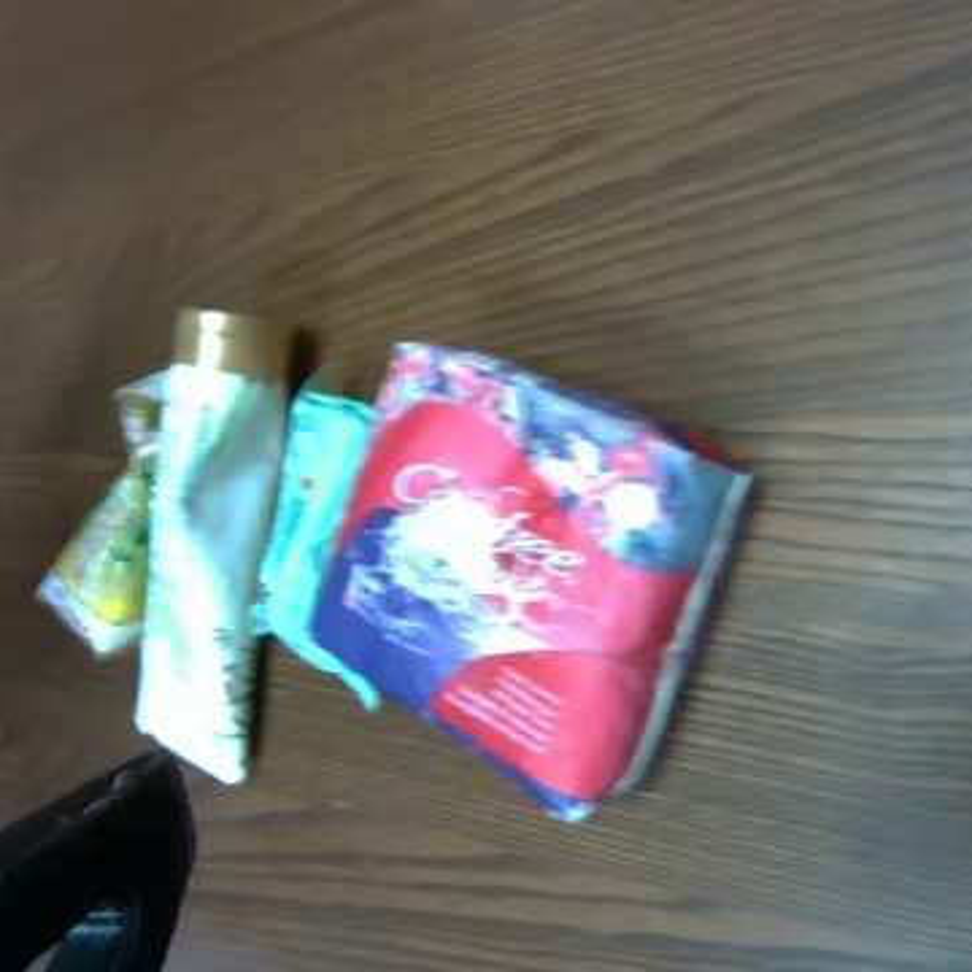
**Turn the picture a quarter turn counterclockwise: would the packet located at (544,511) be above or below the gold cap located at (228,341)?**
Above.

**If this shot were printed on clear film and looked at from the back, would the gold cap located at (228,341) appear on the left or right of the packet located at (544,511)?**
Right.

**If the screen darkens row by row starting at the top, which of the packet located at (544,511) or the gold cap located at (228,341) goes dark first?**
The gold cap.

